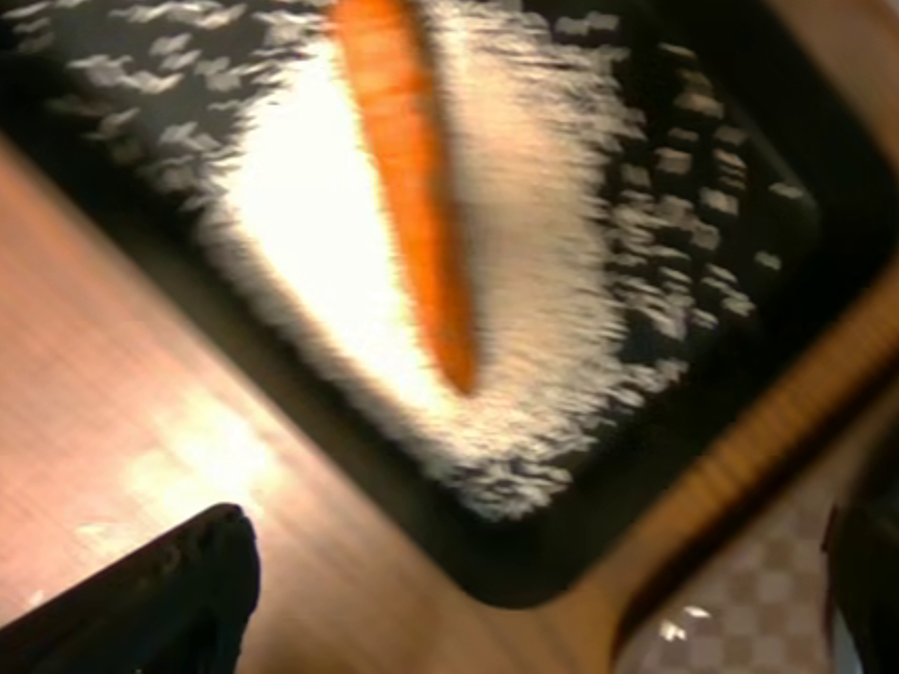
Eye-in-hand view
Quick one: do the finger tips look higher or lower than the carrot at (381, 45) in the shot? lower
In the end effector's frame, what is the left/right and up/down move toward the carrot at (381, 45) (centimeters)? 4.5 left, then 5.1 up
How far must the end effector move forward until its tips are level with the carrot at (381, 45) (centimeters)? 13.9
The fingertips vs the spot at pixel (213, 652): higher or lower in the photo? higher
